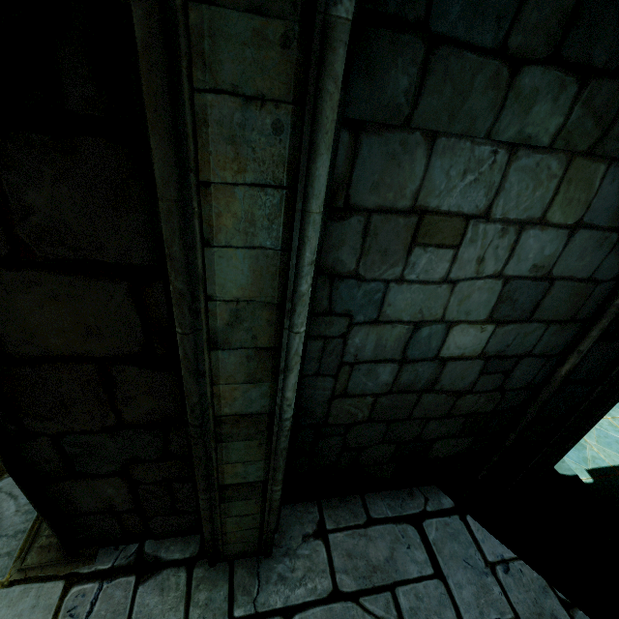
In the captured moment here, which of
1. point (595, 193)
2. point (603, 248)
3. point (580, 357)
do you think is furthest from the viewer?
point (580, 357)

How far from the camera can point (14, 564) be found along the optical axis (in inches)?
93.7

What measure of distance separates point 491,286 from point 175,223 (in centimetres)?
179

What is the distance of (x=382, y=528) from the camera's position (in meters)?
2.91

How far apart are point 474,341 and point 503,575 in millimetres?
2256

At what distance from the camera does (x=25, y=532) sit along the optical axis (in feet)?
8.35

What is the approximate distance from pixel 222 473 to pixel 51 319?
1.21m

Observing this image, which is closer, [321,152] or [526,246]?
[321,152]

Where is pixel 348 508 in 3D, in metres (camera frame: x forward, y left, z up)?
(3.02, -0.38, -1.94)

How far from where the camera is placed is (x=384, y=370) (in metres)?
2.14

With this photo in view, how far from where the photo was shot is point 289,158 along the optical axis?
37.5 inches

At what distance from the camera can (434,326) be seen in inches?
78.4

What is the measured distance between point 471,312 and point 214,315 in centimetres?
161

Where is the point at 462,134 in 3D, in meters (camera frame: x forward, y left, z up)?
(1.39, -0.69, 0.78)

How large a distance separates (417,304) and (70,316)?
1.77 m

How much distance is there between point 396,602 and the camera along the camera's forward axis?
2475 mm

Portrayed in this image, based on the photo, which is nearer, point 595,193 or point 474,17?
point 474,17

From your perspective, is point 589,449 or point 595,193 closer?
point 595,193

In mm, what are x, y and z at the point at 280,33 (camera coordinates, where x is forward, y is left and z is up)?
(782, 72, 698)

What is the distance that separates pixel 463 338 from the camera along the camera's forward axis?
82.5 inches

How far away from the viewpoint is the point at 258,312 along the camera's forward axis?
125 centimetres

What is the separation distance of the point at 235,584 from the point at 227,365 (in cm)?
221

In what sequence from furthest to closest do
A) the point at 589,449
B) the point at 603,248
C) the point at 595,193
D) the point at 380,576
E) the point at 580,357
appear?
1. the point at 589,449
2. the point at 380,576
3. the point at 580,357
4. the point at 603,248
5. the point at 595,193
